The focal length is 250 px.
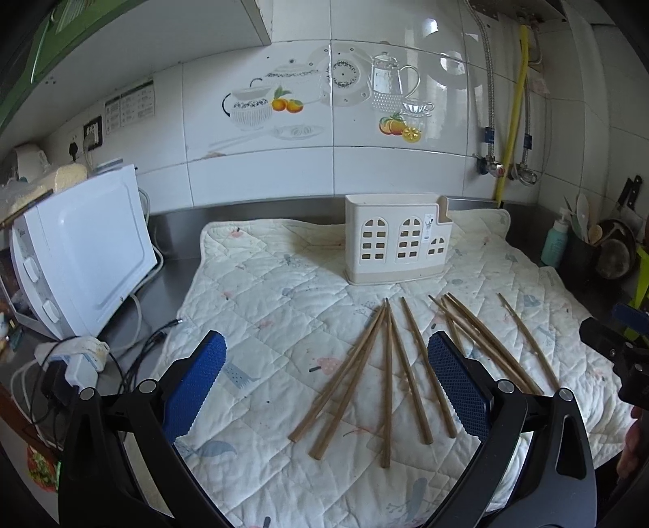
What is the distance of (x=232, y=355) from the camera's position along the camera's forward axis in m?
0.287

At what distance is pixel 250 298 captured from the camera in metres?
0.398

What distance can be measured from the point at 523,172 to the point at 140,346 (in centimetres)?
91.7

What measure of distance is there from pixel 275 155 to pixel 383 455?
0.537 meters

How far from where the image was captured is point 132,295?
35.8 centimetres

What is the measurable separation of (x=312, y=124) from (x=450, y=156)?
33.1 centimetres

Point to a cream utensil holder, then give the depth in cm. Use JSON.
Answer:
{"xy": [396, 242], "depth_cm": 39.7}

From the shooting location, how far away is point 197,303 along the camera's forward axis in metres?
0.380

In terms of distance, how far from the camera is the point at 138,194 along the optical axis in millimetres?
407

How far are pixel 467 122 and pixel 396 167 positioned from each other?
0.233 meters

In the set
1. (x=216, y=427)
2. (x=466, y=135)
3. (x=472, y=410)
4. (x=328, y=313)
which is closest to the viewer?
(x=472, y=410)

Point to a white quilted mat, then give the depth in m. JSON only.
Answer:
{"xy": [263, 292], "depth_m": 0.413}

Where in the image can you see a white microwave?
[82,252]

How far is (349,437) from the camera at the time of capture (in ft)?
0.644

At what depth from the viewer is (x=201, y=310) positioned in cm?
36.6

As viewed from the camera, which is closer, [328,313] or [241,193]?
[328,313]

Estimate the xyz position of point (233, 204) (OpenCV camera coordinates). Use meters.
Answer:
(-0.206, -0.129, 0.514)

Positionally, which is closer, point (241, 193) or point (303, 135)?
point (303, 135)

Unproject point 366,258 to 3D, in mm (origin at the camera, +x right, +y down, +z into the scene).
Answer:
(64, -7, 408)

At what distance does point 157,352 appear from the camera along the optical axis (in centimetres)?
28.6
